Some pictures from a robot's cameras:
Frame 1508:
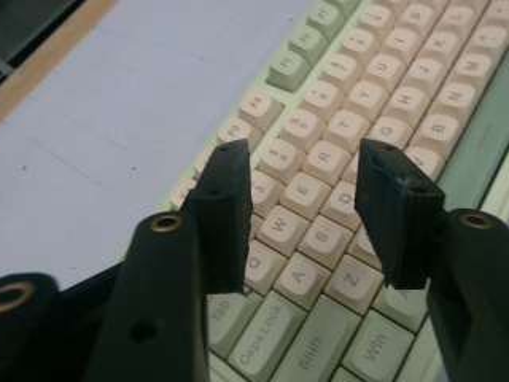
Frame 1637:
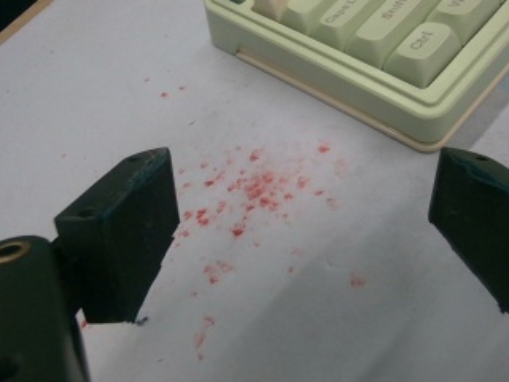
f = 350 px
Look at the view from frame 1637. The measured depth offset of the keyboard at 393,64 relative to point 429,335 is two centimetres.
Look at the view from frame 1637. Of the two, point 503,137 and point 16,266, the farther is point 503,137.
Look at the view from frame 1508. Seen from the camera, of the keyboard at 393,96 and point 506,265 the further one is the keyboard at 393,96.
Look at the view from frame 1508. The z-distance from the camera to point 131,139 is twenty-six centimetres.
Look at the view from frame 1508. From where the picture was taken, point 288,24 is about twenty-five centimetres away.
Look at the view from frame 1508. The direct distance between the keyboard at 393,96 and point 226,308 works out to twelve centimetres.
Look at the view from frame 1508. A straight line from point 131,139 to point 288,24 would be fourteen centimetres long.
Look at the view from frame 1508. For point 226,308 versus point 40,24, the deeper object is point 40,24.
